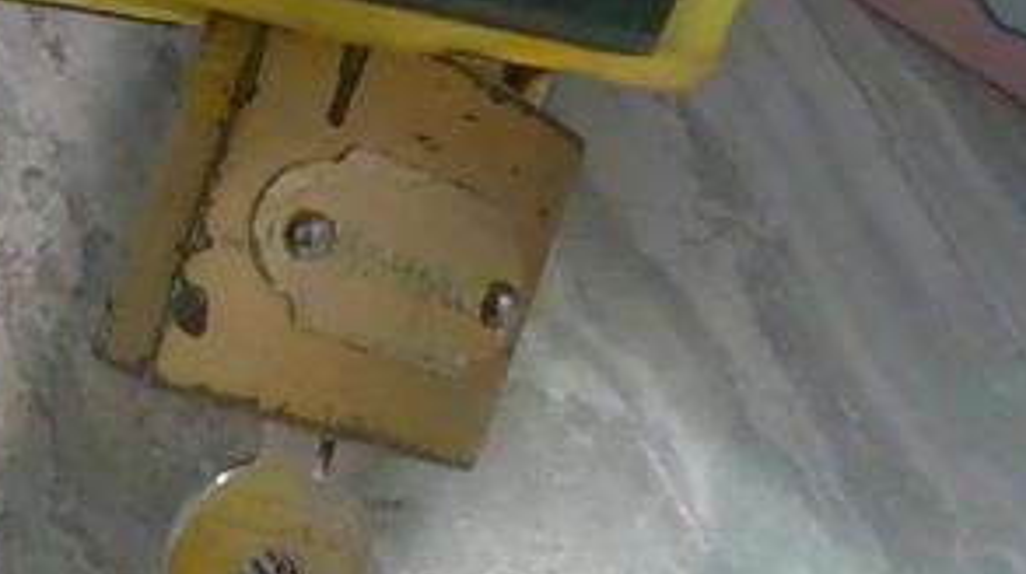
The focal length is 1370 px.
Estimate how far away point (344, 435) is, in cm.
9.4
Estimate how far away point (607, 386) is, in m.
0.12
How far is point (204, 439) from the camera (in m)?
0.11
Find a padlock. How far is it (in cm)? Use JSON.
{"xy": [358, 253], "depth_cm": 9.1}
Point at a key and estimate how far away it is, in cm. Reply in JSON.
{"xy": [253, 568], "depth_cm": 10.1}
